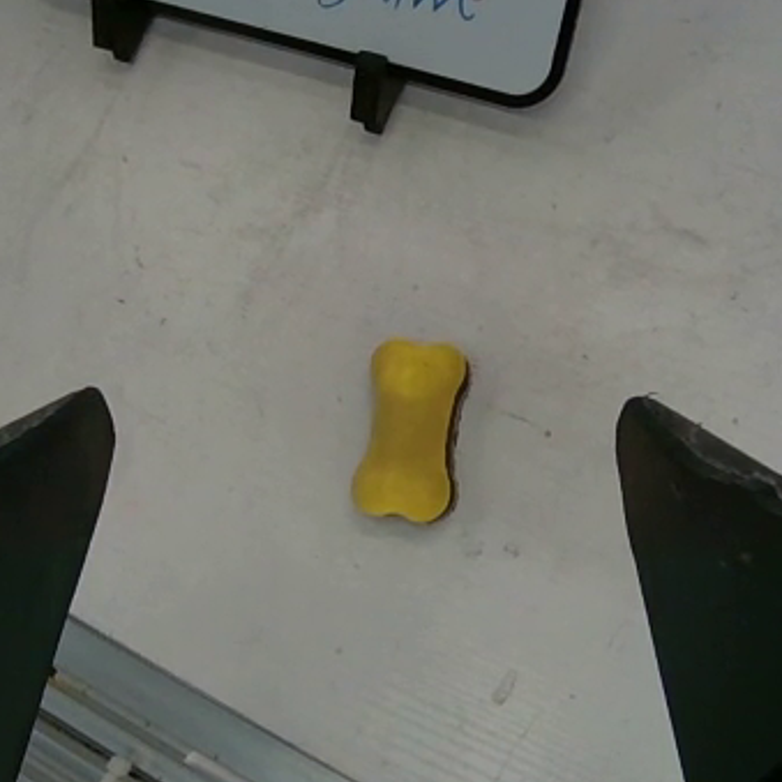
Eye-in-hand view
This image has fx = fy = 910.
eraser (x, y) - (411, 430)
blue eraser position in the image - can't see any blue eraser
